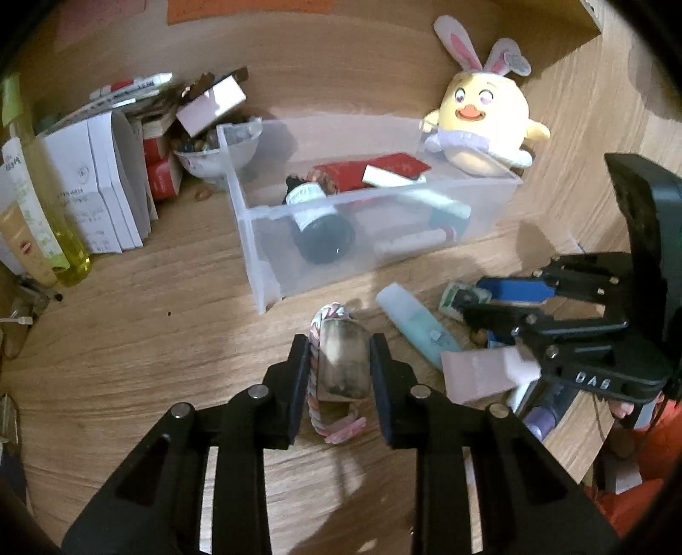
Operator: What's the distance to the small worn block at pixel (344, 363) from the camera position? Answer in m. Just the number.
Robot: 0.111
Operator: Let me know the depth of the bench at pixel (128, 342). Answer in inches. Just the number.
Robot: 5.3
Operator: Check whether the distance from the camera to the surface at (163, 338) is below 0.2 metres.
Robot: yes
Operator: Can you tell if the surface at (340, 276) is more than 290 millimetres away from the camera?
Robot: no
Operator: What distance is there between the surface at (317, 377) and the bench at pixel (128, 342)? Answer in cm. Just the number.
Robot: 14.1
